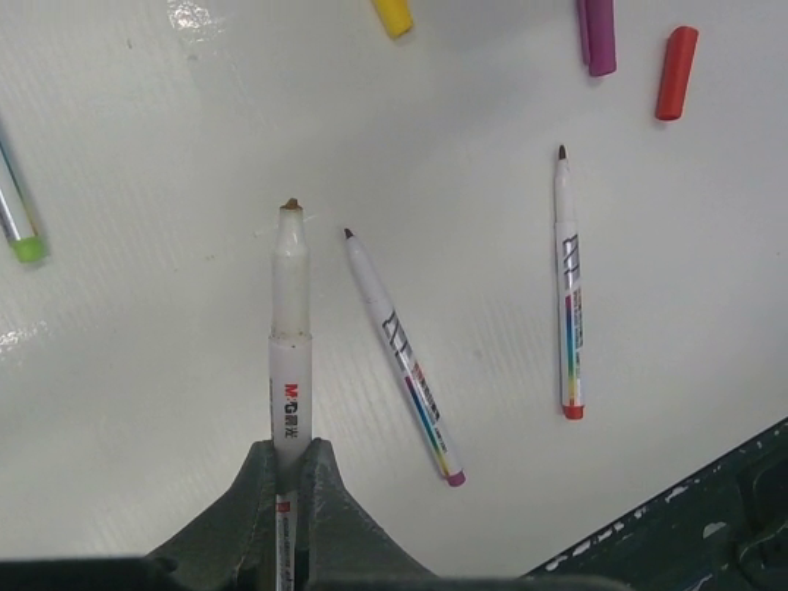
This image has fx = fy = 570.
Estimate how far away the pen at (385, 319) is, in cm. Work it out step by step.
Real size ≈ 13.3 cm
Edges: (346, 229), (459, 485)
Size in the image = √((459 − 346)² + (485 − 229)²) = 280 px
Depth = focal length × real size ÷ size in the image = 570 × 13.3 ÷ 280 = 27.1 cm
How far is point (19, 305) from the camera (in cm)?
21.3
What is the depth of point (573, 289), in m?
0.279
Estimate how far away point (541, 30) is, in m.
0.262
